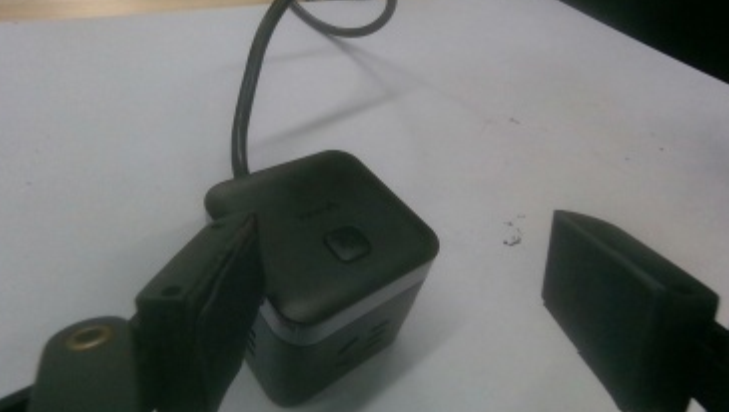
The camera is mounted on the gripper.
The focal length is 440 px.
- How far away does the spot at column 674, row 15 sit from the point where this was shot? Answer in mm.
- The camera is 649 mm from the spot at column 674, row 15.
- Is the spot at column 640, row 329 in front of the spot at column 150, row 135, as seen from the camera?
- Yes
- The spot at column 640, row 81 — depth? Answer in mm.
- Maybe 435 mm.
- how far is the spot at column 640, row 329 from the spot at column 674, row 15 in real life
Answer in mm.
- Roughly 775 mm in a straight line.
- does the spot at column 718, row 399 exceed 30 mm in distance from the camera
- Yes
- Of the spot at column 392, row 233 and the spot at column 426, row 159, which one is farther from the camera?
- The more distant is the spot at column 426, row 159.
